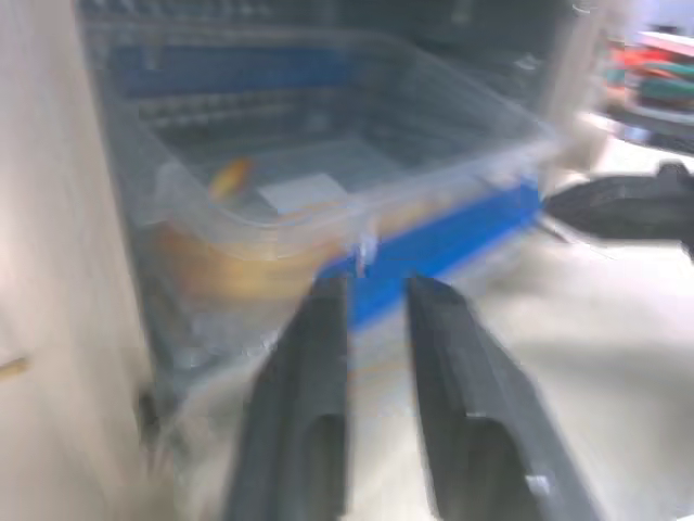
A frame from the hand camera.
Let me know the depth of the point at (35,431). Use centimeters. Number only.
14.7
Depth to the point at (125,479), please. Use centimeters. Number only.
12.9
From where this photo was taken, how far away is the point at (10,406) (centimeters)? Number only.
15.6
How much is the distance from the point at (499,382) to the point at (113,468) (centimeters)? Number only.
12.3
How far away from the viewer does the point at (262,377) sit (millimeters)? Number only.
66
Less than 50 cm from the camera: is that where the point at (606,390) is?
Yes.
